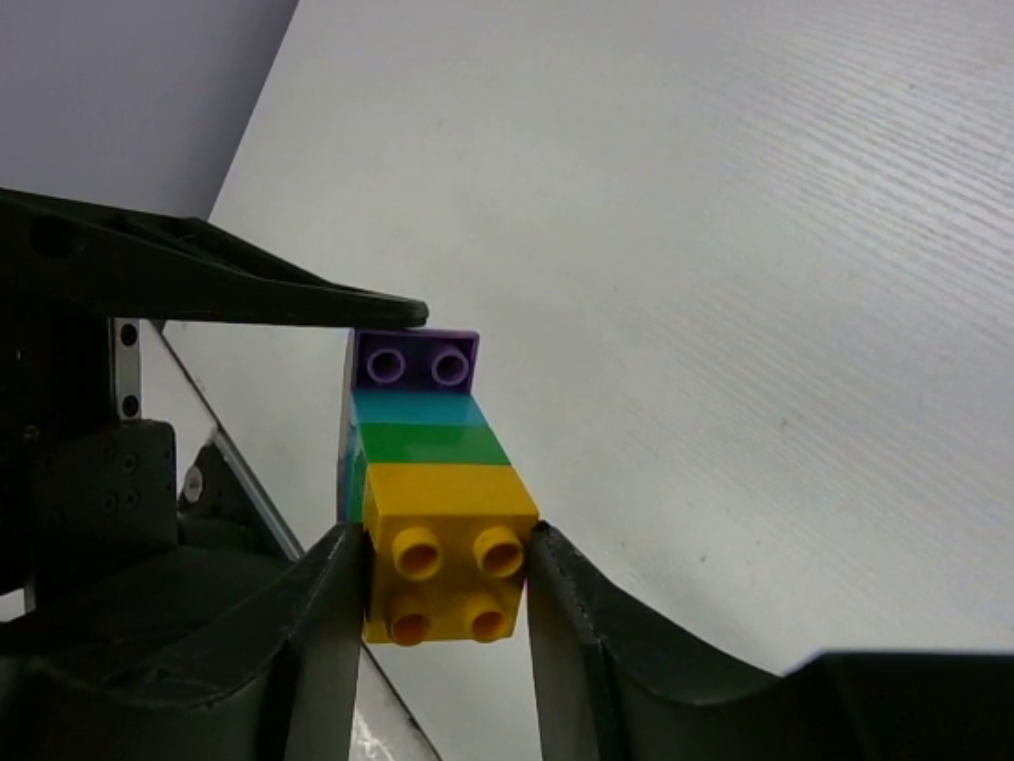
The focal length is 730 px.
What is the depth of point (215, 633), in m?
0.09
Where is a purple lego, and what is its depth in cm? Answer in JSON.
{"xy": [425, 359], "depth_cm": 17.9}
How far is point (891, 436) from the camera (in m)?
0.28
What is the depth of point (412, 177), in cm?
46.7
